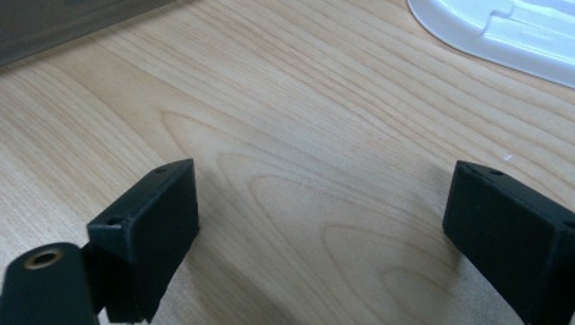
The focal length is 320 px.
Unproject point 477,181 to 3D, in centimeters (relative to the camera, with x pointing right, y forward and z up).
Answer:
(4.6, 7.6, -0.5)

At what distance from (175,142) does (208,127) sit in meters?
0.013

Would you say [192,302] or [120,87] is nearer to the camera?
[192,302]

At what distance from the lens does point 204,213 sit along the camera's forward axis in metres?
0.104

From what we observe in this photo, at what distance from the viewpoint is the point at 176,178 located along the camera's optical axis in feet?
0.256

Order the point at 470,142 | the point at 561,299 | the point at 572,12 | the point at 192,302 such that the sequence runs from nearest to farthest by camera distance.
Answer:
the point at 561,299, the point at 192,302, the point at 470,142, the point at 572,12

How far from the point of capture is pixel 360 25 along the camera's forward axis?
0.146 meters

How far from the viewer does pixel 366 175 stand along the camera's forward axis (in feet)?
0.358

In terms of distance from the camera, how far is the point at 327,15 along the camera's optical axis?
0.149m

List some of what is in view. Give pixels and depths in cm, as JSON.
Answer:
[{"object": "lid", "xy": [517, 28], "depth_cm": 13.1}]

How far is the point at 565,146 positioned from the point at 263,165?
0.365 ft

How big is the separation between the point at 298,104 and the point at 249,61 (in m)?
0.031

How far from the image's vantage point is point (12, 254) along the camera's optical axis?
0.098m

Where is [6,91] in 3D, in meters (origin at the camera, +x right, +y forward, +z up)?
(-0.115, 0.129, 0.029)

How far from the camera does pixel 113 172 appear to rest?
0.365 ft

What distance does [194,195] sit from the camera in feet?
0.287

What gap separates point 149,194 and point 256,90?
2.80 inches
